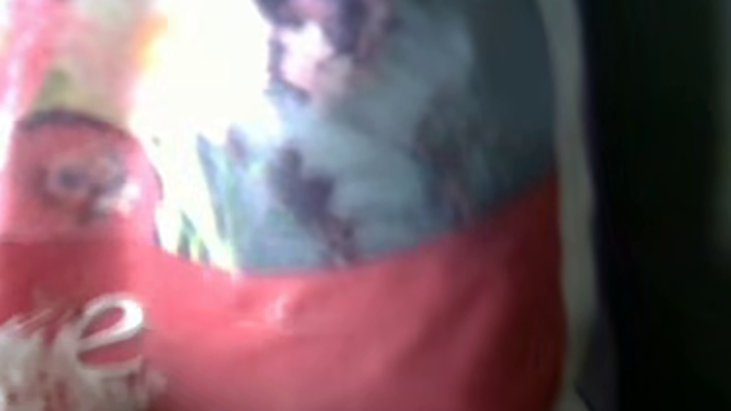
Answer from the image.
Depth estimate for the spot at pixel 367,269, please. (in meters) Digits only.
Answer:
0.063
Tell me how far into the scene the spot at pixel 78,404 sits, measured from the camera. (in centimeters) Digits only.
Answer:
7.4
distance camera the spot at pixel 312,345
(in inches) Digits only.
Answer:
2.5
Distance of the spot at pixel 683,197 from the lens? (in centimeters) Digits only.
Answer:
9.1
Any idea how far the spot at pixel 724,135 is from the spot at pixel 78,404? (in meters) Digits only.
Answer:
0.091
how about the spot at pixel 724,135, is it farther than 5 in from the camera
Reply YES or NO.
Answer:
NO
